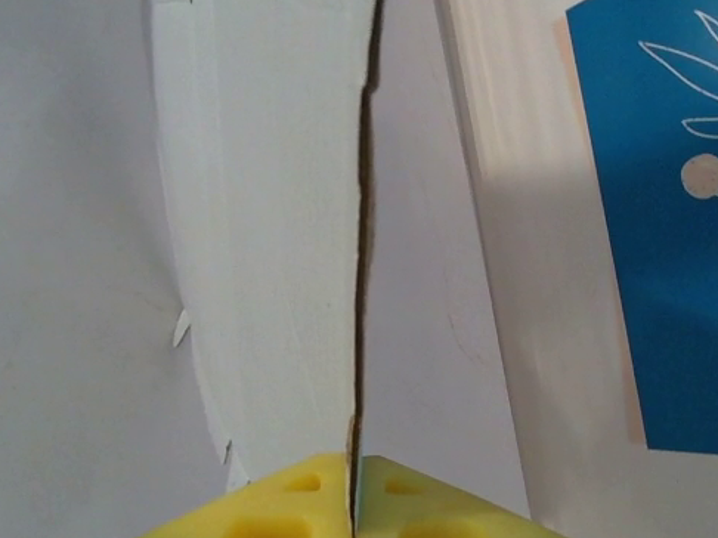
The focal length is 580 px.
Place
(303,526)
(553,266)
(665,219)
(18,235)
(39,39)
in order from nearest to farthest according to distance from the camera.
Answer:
(303,526) < (18,235) < (39,39) < (665,219) < (553,266)

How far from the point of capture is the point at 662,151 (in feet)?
1.643

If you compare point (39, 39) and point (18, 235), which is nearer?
point (18, 235)

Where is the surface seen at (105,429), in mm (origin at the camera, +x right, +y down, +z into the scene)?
(-161, 102, 362)

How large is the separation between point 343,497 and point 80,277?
34.3cm

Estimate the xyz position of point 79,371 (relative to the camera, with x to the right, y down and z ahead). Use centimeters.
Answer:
(-17.5, 6.4, 35.8)

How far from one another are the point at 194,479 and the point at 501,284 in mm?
383

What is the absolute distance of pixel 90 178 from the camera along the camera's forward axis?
1.252 ft

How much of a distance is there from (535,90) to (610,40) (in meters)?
0.083

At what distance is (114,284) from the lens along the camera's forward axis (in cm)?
38.0

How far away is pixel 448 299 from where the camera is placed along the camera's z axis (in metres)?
0.578

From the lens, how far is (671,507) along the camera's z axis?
51.2cm

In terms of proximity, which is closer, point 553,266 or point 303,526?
point 303,526

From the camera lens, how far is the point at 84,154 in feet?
1.254

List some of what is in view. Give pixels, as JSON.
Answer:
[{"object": "paper box", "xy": [269, 188]}]

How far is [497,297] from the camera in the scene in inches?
25.24

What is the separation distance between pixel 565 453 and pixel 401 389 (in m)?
0.201

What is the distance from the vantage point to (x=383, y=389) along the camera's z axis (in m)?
0.509
